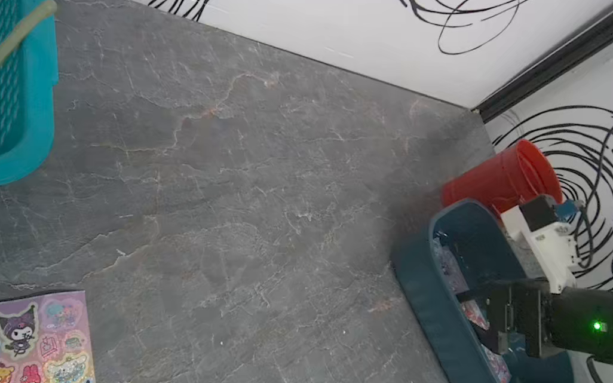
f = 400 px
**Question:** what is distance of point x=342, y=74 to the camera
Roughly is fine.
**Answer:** Looking through the camera, point x=342, y=74 is about 60 cm away.

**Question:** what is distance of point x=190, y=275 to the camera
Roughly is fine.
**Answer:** Looking through the camera, point x=190, y=275 is about 33 cm away.

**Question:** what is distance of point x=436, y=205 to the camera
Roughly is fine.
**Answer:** Looking through the camera, point x=436, y=205 is about 61 cm away.

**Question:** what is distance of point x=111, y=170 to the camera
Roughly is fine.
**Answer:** Looking through the camera, point x=111, y=170 is about 32 cm away.

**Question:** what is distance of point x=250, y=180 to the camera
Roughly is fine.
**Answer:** Looking through the camera, point x=250, y=180 is about 41 cm away.

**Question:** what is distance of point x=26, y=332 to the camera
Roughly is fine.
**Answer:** Looking through the camera, point x=26, y=332 is about 24 cm away.

